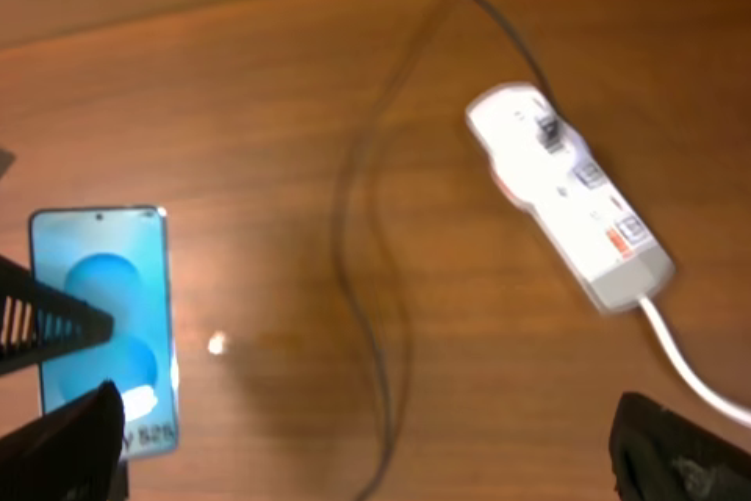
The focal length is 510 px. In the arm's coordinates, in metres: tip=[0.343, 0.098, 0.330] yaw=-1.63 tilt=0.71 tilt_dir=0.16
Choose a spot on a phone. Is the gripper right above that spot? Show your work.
Phone: pixel (99, 245)
Going straight down, the gripper lands at: (444, 378)
Offset right in the picture ~ -0.180 m
Offset up in the picture ~ 0.072 m
Picture right, in the arm's axes = (cos(yaw), sin(yaw)) = (cos(-1.63), sin(-1.63)) = (-0.059, -0.998)
Picture up, in the arm's axes = (-sin(yaw), cos(yaw)) = (0.998, -0.059)
Move = offset right * picture right + offset up * picture up = -0.180 * (-0.059, -0.998) + 0.072 * (0.998, -0.059) = (0.082, 0.175) m
Goal = tip + move = (0.343, 0.098) + (0.082, 0.175) = (0.425, 0.273) m
Length of the move = sqrt(0.082**2 + 0.175**2) = 0.193 m
Lined up (within 0.02 m)? 0.193 >= 0.02, so no
